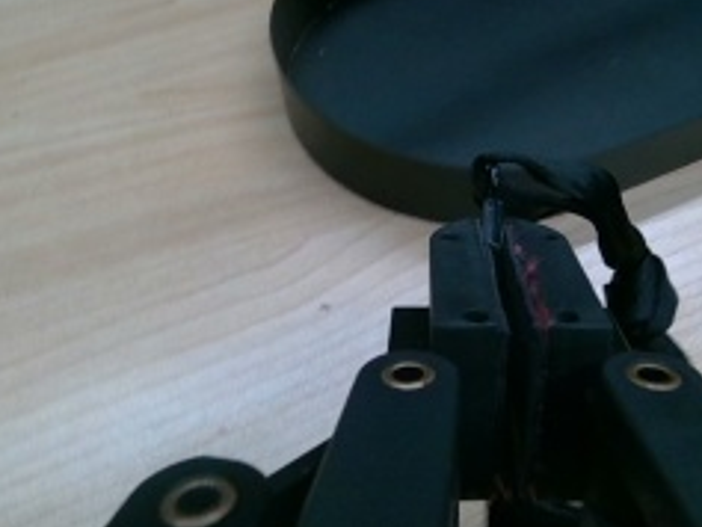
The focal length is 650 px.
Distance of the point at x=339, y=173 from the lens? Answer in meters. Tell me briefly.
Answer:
Close to 0.224 metres.
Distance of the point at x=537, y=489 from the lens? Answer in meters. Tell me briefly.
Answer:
Close to 0.083 metres.
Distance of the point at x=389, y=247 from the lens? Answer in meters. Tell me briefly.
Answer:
Close to 0.213 metres.
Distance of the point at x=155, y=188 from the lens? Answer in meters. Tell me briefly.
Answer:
Close to 0.235 metres.
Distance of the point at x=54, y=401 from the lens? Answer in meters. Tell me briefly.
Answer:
Close to 0.194 metres.
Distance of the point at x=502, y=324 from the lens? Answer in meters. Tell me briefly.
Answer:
Close to 0.079 metres.
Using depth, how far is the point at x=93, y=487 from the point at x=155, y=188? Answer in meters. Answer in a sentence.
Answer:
That's roughly 0.102 metres.
